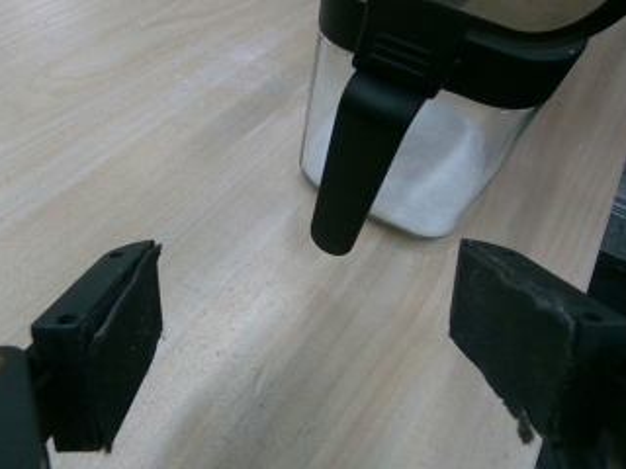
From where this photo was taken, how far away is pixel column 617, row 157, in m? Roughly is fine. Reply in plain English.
The range from the camera to pixel column 617, row 157 is 0.23 m.
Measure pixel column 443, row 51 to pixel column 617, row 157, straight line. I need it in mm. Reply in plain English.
The distance from pixel column 443, row 51 to pixel column 617, row 157 is 179 mm.
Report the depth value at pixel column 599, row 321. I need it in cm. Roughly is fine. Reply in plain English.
Relative to the camera, pixel column 599, row 321 sits at a depth of 7 cm.
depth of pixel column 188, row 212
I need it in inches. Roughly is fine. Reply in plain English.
Seen from the camera, pixel column 188, row 212 lies at a depth of 7 in.
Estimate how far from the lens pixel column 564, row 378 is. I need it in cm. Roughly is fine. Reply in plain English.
The depth of pixel column 564, row 378 is 7 cm.
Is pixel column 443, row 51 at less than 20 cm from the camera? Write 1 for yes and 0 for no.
1
